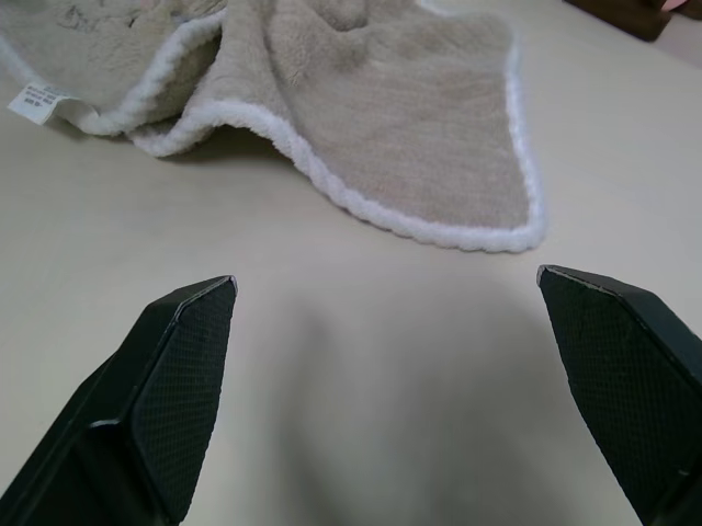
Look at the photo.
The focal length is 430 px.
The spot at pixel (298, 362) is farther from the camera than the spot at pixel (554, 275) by 1.6 inches.
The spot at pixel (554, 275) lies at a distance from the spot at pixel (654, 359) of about 1.4 inches.
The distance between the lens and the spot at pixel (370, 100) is 9.1 inches.
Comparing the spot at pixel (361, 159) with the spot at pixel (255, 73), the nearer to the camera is the spot at pixel (255, 73).
